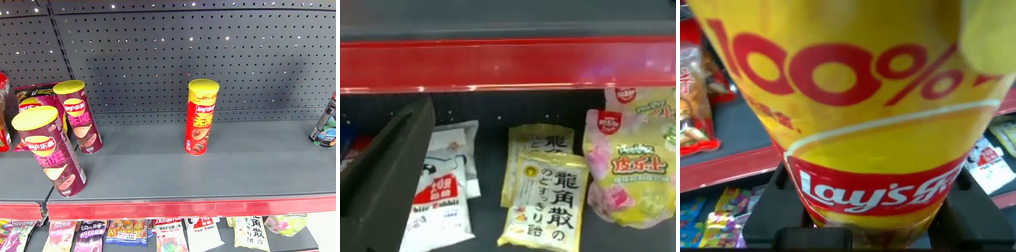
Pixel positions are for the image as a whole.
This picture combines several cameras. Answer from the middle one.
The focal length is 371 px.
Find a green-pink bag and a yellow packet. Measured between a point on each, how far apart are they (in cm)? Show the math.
Green-pink bag: at (646, 167), depth ≈ 54.4 cm
Yellow packet: at (551, 195), depth ≈ 62.6 cm
Gap across the image ≈ 14.9 cm
Depth gap = 62.6 - 54.4 = 8.2 cm
Total distance = sqrt(gap across the image^2 + depth gap^2) = sqrt(14.9^2 + 8.2^2) = 17.0 cm
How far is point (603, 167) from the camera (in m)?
0.556
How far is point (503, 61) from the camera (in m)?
0.268
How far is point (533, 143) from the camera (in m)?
0.707
